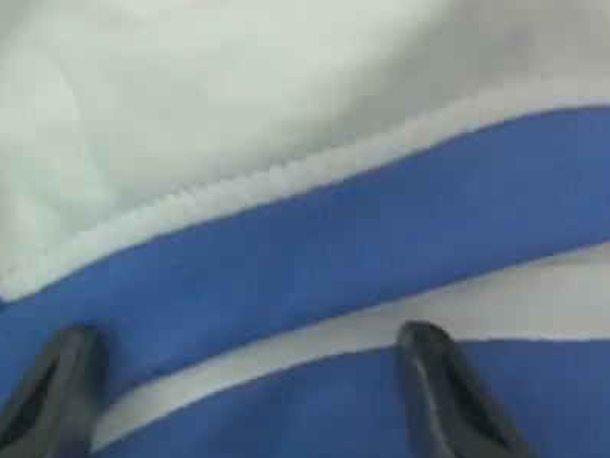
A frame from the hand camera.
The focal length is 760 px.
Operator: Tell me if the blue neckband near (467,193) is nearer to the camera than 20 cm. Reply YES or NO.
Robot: YES
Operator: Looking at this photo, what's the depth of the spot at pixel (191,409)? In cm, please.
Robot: Close to 10.6 cm.
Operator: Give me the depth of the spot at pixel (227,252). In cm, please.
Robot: I'd estimate 10.3 cm.
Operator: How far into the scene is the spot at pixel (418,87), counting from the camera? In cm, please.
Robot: About 10.3 cm from the camera.
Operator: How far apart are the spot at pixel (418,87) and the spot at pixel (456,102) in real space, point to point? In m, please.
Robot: Somewhere around 0.008 m.
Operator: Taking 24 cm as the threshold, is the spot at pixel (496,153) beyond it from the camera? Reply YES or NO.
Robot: NO
